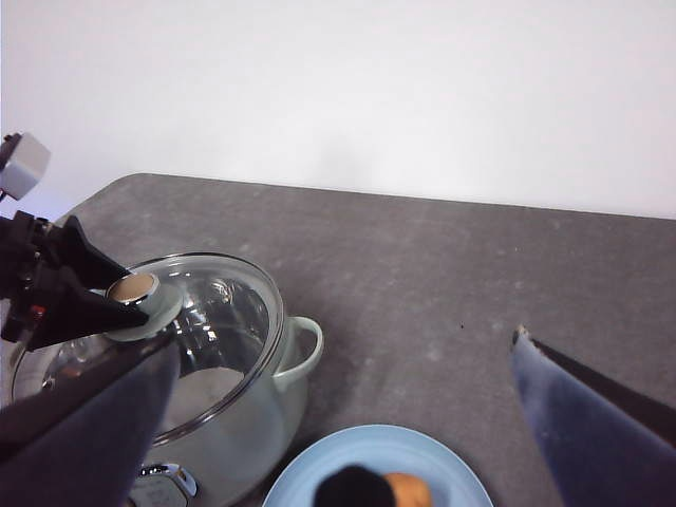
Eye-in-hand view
Query: What's the lateral misalignment of the potato @ <407, 491> relative to the jaws? I need it in m. Tell me briefly.
Result: Roughly 0.048 m right for the potato @ <407, 491>.
Query: What's the lateral misalignment of the plate @ <318, 476> relative to the jaws? I need it in m. Tell me briefly.
Result: Roughly 0.025 m left for the plate @ <318, 476>.
Query: What's the lateral misalignment of the lid @ <223, 318> relative to the jaws? I need it in m. Tell me briefly.
Result: Roughly 0.134 m left for the lid @ <223, 318>.
